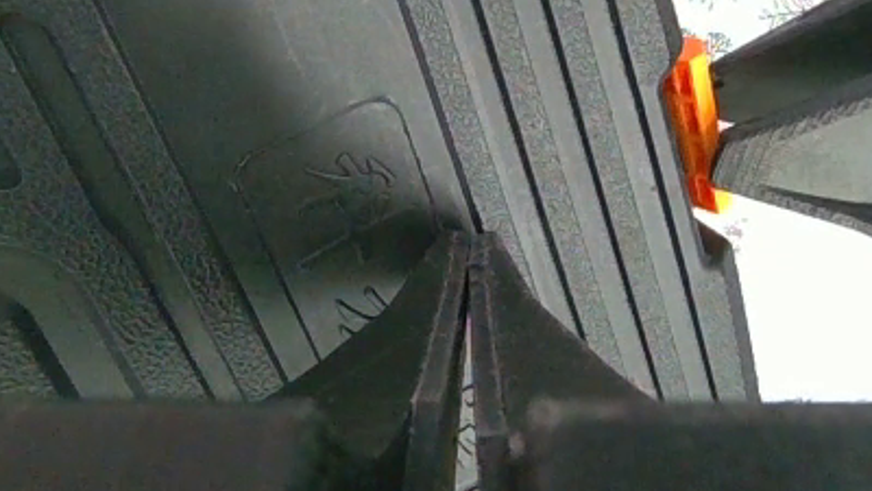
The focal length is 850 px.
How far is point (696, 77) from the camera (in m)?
0.163
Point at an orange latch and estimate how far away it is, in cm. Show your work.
Location: (689, 97)
Opposite edges: (683, 47), (707, 209)
Apparent size = sqrt((707 - 683)**2 + (209 - 47)**2) = 164 px
Physical size ~ 3.3 cm
Distance from the camera = focal length * physical size / apparent size = 850 * 3.3 / 164 = 17.1 cm
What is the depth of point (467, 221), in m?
0.148
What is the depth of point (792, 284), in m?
0.277
